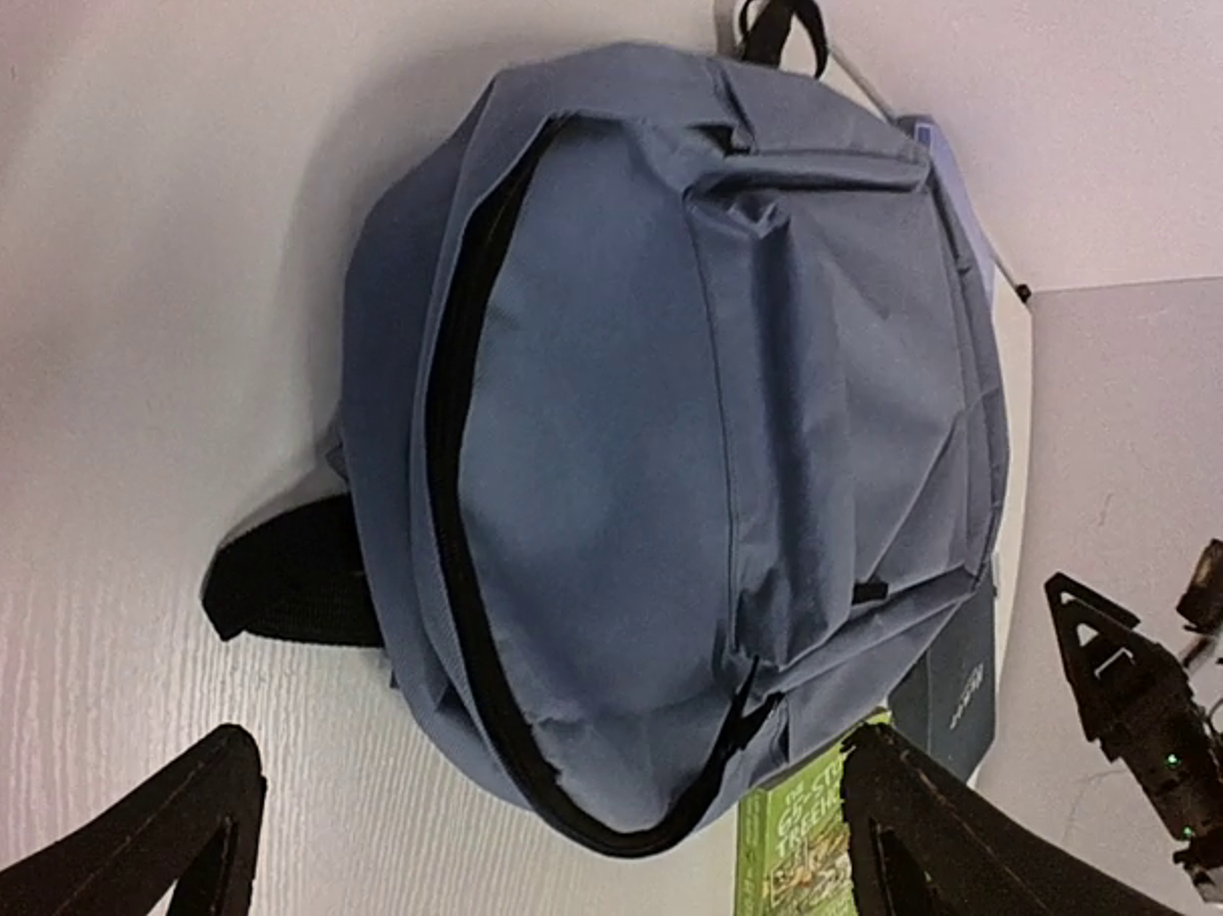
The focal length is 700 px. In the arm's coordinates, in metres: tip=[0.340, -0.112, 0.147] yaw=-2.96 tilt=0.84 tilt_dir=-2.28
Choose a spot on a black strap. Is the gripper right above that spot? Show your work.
Black strap: pixel (287, 582)
Spot straight below the gripper: (260, 599)
Offset right in the image: about 0.009 m
Offset up in the image: about 0.005 m
Image right, in the arm's axes = (cos(yaw), sin(yaw)) = (cos(-2.96), sin(-2.96)) = (-0.984, -0.181)
Image up, in the arm's axes = (-sin(yaw), cos(yaw)) = (0.181, -0.984)
Move = offset right * image right + offset up * image up = 0.009 * (-0.984, -0.181) + 0.005 * (0.181, -0.984) = (-0.008, -0.007) m
Goal = tip + move = (0.340, -0.112) + (-0.008, -0.007) = (0.332, -0.119) m
Length of the move = sqrt((-0.008)^2 + (-0.007)^2) = 0.011 m
Lined up (within 0.02 m)? 0.011 < 0.02, so yes
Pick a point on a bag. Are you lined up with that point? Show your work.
Bag: pixel (673, 406)
Spot straight below the gripper: (260, 599)
Offset right in the image: about 0.152 m
Offset up in the image: about 0.065 m
Image right, in the arm's axes = (cos(yaw), sin(yaw)) = (cos(-2.96), sin(-2.96)) = (-0.984, -0.181)
Image up, in the arm's axes = (-sin(yaw), cos(yaw)) = (0.181, -0.984)
Move = offset right * image right + offset up * image up = 0.152 * (-0.984, -0.181) + 0.065 * (0.181, -0.984) = (-0.138, -0.091) m
Goal = tip + move = (0.340, -0.112) + (-0.138, -0.091) = (0.202, -0.203) m
Length of the move = sqrt((-0.138)^2 + (-0.091)^2) = 0.165 m
Lined up (within 0.02 m)? 0.165 >= 0.02, so no
